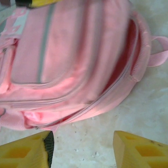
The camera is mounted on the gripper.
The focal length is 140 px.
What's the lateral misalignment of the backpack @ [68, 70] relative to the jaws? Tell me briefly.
25 mm left, roughly.
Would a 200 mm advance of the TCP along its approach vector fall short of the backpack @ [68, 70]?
No
